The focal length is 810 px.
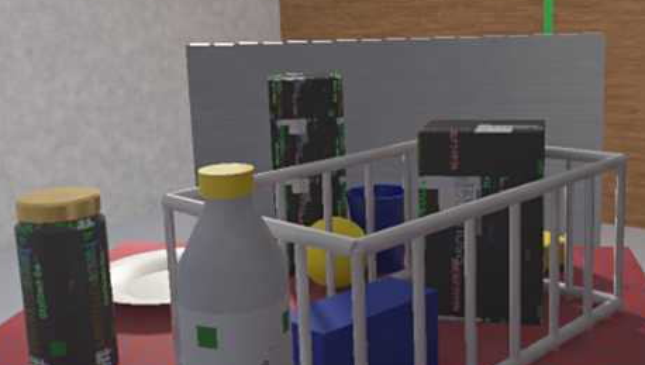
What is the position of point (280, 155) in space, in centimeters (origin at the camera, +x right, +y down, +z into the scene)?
(-4.0, -2.6, 79.1)

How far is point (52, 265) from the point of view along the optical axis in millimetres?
567

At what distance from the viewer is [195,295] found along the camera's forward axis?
0.434 metres

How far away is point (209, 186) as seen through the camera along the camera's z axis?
1.428ft

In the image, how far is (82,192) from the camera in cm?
59.3

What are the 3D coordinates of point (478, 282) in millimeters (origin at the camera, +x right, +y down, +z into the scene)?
(129, 83, 669)

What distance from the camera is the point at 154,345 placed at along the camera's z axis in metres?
0.663

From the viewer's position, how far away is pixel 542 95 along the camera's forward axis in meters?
1.113

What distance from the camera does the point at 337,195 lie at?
2.630 ft

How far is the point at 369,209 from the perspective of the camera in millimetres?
731

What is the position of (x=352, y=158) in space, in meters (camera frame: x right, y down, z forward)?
(0.026, -0.021, 0.704)

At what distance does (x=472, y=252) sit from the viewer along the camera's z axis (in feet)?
1.712
